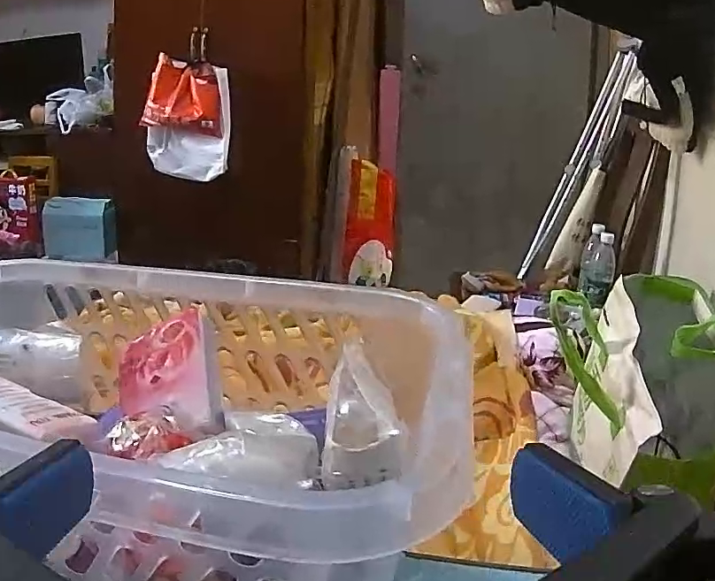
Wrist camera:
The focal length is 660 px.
In the actual world, the point at (58, 151) is how far from the point at (293, 45)? About 1.09 metres.
Judge whether the point at (538, 328) lies more than 1.5 metres away from the camera. Return a boolean. False
Say the depth of the point at (58, 151). About 2.52 metres.
